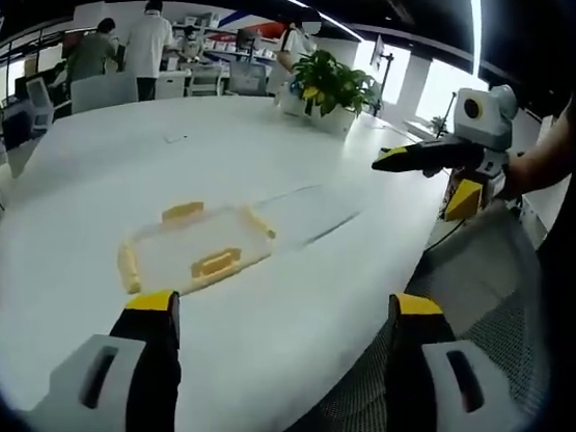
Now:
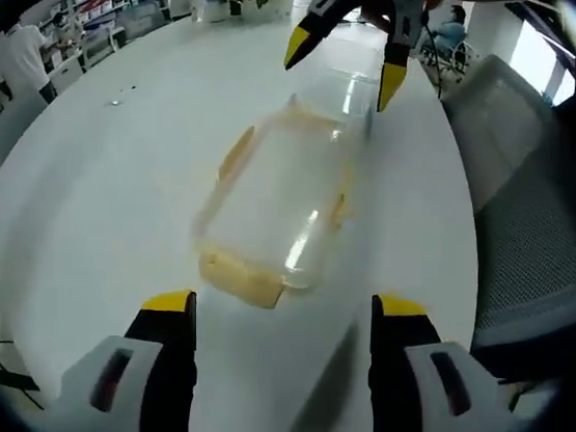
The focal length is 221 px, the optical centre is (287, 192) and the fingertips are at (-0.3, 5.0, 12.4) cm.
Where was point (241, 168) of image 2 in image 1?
[183, 224]
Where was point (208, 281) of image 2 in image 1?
[119, 271]
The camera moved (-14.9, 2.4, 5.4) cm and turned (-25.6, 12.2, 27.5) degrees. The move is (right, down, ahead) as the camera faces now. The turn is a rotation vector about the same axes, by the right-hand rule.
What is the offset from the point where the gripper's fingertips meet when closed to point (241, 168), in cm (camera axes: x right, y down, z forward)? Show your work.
Same point in image 1: (183, 224)
Lens distortion: small
Without the rotation = (183, 224) rotated by (25.6, -12.2, -27.5) degrees = (128, 188)
Parallax in x = 128 − 241 = -113 px
Pixels from centre = 128 − 287 = -159 px
Depth = (focal length × move right − pixels from centre × move ahead) / parallax = (221 × (-14.9) − (-159) × 5.4) / (-113) = (-3292.9 − (-858.6)) / (-113) = -2434.3 / (-113) = 21.5 cm
Right of the camera = (x − centre x) × depth / focal length = (241 − 287) × 21.5 / 221 = -4.5 cm
Down from the camera = (y − centre y) × depth / focal length = (168 − 192) × 21.5 / 221 = -2.3 cm
Offset = (right, down, depth) − fingertips = (-4.5, -2.3, 21.5) − (-0.3, 5.0, 12.4) = (-4.2, -7.3, 9.1) cm
Would the fingertips close on that exact spot? no
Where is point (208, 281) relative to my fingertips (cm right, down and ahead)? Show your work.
Same point in image 1: (119, 271)
Lens distortion: too large to triangulate
Estimated depth ≈ 14.8 cm
Right of the camera ≈ -5.9 cm
Down from the camera ≈ 6.7 cm
Offset = (right, down, depth) − fingertips = (-5.9, 6.7, 14.8) − (-0.3, 5.0, 12.4) = (-5.6, 1.7, 2.4) cm
Would the fingertips close on that exact spot? no
